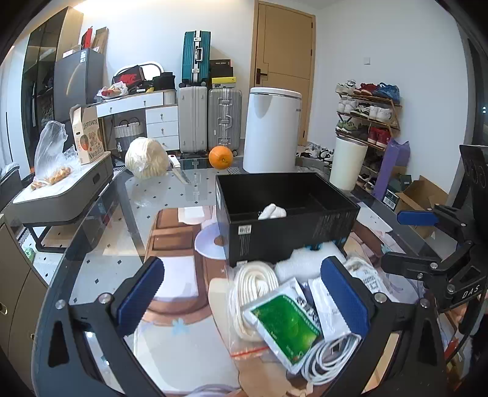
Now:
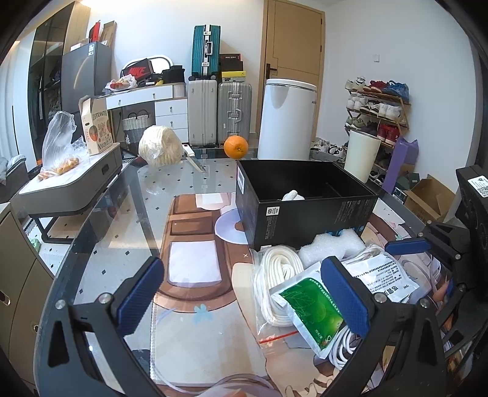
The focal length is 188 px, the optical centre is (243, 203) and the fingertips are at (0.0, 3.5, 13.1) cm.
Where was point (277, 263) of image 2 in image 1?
[252, 280]
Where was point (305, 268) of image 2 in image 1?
[280, 284]
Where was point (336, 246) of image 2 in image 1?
[313, 261]
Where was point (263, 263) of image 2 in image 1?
[238, 280]
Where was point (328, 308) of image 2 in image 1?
[301, 325]
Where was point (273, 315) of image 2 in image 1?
[245, 331]
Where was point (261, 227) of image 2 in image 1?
[235, 245]
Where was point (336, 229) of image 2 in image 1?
[316, 242]
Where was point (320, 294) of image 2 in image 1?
[292, 311]
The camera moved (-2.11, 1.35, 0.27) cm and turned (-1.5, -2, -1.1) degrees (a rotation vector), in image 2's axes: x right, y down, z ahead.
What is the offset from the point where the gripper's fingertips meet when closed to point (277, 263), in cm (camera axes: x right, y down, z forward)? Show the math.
Match in image 1: (252, 280)
Lens distortion: too large to triangulate
Estimated depth: about 18.2 cm
Right of the camera: about 3.5 cm
Down from the camera: about 6.1 cm
From the fingertips = (right, down, depth) - fingertips = (3.5, 6.1, 18.2) - (0.0, 3.5, 13.1) = (3.5, 2.6, 5.1) cm
Between the fingers? no
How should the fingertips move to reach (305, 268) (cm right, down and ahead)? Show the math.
Match in image 1: (280, 284)
Lens distortion: too large to triangulate
Estimated depth: about 18.4 cm
Right of the camera: about 6.6 cm
Down from the camera: about 7.0 cm
From the fingertips = (right, down, depth) - fingertips = (6.6, 7.0, 18.4) - (0.0, 3.5, 13.1) = (6.6, 3.5, 5.3) cm
Between the fingers? no
